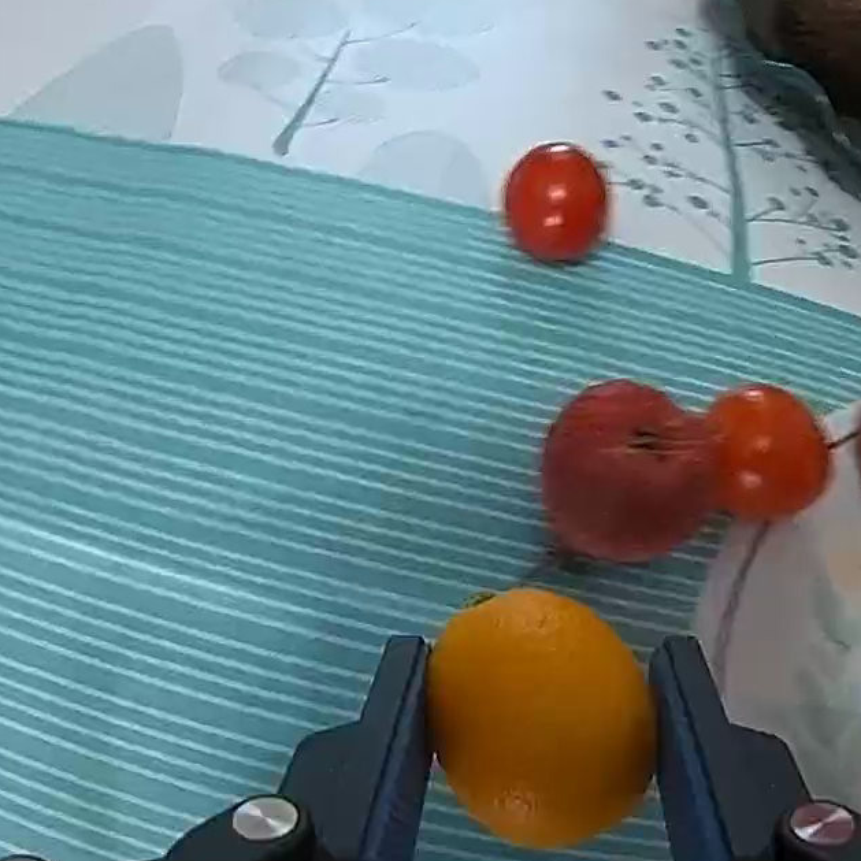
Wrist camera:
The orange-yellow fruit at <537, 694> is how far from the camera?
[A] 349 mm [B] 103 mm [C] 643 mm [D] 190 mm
[B] 103 mm
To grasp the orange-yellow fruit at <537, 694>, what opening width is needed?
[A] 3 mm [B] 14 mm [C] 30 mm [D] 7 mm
[C] 30 mm
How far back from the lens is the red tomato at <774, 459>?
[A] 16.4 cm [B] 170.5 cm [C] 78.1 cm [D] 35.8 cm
[A] 16.4 cm
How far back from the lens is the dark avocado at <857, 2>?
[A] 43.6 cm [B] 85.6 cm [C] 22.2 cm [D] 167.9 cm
[C] 22.2 cm
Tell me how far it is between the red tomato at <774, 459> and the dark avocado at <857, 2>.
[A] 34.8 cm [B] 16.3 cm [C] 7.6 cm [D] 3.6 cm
[B] 16.3 cm
